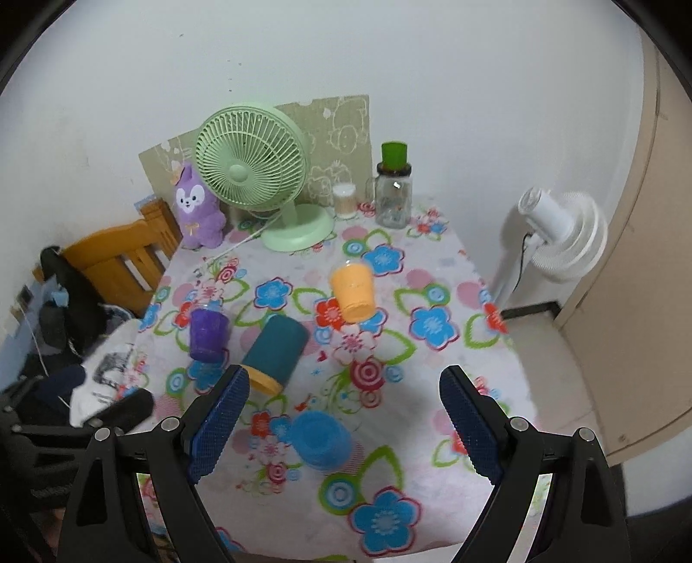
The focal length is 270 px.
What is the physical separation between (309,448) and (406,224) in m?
0.500

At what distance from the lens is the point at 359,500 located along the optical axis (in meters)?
0.253

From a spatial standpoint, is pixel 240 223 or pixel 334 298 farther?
pixel 240 223

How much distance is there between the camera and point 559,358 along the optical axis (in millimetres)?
1032

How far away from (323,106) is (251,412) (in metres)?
0.616

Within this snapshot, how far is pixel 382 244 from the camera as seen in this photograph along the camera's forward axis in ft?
1.811

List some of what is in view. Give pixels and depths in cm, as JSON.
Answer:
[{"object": "fuzzy blue round cup", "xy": [321, 438], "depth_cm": 24.1}]

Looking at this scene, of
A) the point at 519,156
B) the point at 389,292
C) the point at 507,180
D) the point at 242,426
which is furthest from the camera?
the point at 507,180

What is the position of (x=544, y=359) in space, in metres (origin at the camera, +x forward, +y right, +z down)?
(1.053, 1.024, 0.320)

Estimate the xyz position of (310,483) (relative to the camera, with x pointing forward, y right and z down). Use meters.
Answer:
(0.272, -0.042, 0.234)

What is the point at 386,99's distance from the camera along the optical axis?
0.480m

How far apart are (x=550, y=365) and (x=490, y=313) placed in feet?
3.472

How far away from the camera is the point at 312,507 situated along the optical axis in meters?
0.250

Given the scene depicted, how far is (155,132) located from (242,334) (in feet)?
1.853

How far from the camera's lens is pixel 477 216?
28.95 inches

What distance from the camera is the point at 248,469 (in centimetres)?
28.6

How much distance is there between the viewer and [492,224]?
756mm

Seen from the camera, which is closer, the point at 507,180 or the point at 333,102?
the point at 333,102
